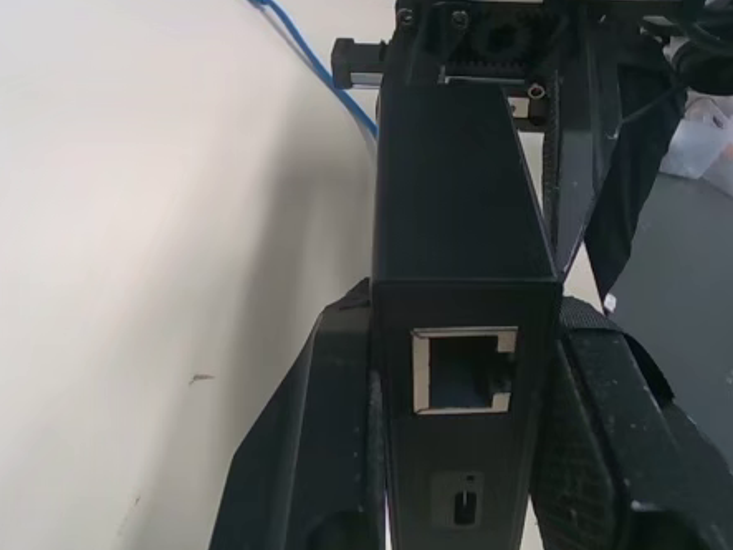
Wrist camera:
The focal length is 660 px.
hey which is further back, the spot at <444, 37> or the box located at <462, 264>
Answer:
the spot at <444, 37>
Could you estimate how far the spot at <601, 14> is from the camera?
Answer:
15.4 centimeters
distance camera the spot at <81, 361>
Answer:
20.0 centimeters
Could you estimate how far the spot at <123, 264> is from the camera?
Answer:
23.4 centimeters
Determine whether the spot at <584, 55> is positioned farther from the camera than the spot at <341, 161>. (Y/N)
Answer:
N
How far off is the spot at <434, 501> from whoever took this picture?
Answer:
8.5 centimeters
Q: distance between the spot at <123, 264> and the box located at <462, 264>?
Answer:
19.0 centimeters
